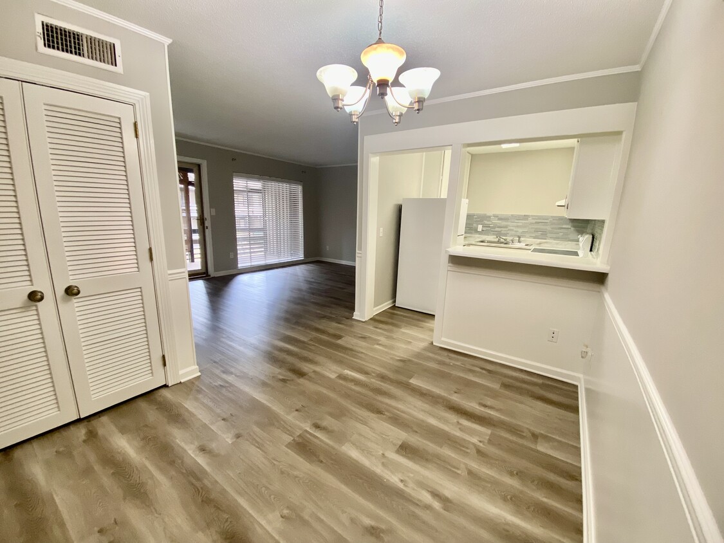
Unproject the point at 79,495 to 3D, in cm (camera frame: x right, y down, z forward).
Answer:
(-137, 109, 139)

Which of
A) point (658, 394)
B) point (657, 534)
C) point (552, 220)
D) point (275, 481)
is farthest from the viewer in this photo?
point (552, 220)

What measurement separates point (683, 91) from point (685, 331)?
961 mm

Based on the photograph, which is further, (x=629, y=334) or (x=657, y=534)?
(x=629, y=334)

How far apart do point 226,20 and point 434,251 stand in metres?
2.94

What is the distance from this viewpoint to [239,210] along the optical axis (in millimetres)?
6125

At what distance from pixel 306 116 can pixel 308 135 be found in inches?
38.7

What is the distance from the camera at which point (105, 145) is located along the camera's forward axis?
5.70 feet

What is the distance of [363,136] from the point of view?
318cm

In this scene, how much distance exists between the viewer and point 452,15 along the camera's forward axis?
1564 millimetres

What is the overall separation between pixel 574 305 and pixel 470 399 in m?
1.15

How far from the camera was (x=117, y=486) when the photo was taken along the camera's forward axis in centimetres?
143

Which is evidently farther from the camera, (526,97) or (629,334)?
(526,97)

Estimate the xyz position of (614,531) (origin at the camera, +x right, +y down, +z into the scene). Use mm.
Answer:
(847, 875, 958)

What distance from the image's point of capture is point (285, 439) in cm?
174

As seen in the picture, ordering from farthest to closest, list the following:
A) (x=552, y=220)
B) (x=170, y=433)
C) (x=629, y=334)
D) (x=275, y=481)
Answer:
1. (x=552, y=220)
2. (x=170, y=433)
3. (x=275, y=481)
4. (x=629, y=334)

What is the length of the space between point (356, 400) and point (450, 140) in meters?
2.40

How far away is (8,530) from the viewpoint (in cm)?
122

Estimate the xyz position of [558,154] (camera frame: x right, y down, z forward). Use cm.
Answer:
(253, -151, 367)

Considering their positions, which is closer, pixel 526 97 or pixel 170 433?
pixel 170 433

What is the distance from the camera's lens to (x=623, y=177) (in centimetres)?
201

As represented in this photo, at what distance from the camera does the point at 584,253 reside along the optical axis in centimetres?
284

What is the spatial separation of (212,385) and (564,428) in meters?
2.54
